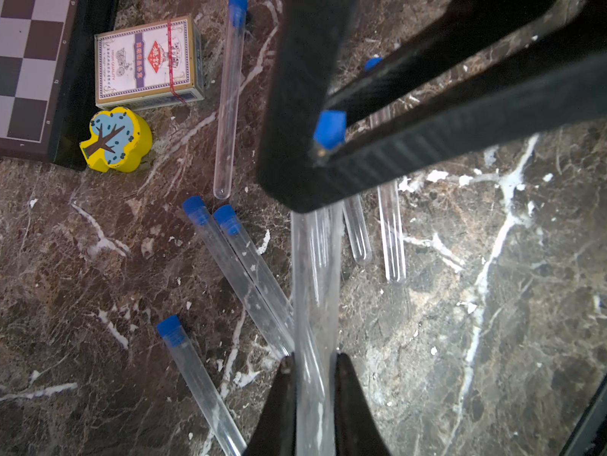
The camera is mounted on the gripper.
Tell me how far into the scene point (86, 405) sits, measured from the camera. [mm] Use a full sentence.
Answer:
Looking through the camera, point (86, 405) is about 222 mm away.
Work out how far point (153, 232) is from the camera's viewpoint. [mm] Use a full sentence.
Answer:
In camera coordinates, point (153, 232) has a depth of 223 mm.
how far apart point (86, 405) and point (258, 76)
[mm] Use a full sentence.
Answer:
The estimated distance from point (258, 76) to point (86, 405) is 297 mm.
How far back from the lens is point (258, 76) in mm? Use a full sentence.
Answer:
The distance between the lens and point (258, 76) is 218 mm.
